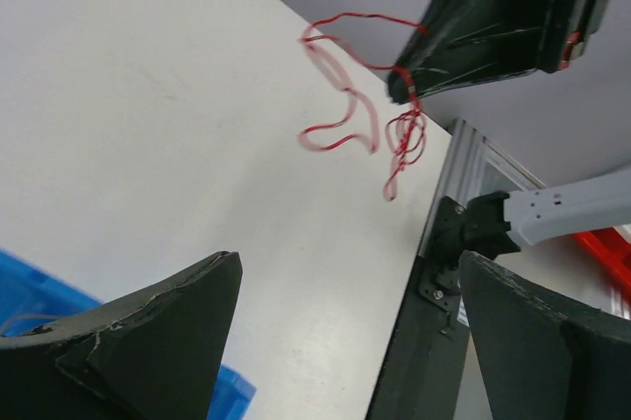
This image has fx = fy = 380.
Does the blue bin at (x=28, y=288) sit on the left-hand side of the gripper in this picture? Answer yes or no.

yes

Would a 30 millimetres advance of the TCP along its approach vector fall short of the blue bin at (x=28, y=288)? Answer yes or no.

yes

